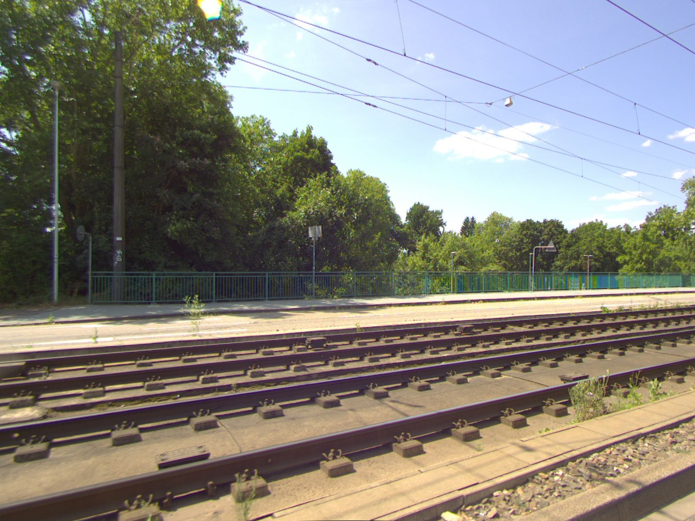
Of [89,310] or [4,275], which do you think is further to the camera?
[4,275]

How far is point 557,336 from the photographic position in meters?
9.38

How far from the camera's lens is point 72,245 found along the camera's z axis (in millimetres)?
19870

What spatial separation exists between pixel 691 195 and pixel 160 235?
60.8 meters

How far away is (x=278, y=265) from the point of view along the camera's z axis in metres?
22.4

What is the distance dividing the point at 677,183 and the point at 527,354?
63.6 meters

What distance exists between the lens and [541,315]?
1212 cm

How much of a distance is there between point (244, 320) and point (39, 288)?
12271 mm

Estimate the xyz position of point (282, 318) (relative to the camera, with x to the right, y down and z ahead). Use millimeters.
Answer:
(-1993, 1693, 13144)

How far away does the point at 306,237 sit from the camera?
76.0 feet

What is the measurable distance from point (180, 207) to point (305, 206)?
620 centimetres

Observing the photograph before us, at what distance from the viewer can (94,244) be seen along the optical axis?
64.3 feet

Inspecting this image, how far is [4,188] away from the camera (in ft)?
62.8

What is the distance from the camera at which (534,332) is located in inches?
375

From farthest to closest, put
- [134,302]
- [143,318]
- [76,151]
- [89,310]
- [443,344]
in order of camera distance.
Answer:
[76,151] → [134,302] → [89,310] → [143,318] → [443,344]

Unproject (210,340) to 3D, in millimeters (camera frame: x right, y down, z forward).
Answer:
(-2620, 1472, 8231)

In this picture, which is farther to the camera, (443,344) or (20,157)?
(20,157)

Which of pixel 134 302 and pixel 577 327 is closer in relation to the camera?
pixel 577 327

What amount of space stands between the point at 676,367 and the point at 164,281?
18882 millimetres

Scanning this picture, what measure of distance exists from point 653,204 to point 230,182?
76.4 m

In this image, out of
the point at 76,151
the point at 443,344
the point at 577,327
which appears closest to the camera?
the point at 443,344

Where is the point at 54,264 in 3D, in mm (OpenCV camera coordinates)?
(-12218, 152, 18060)

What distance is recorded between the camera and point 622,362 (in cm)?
674
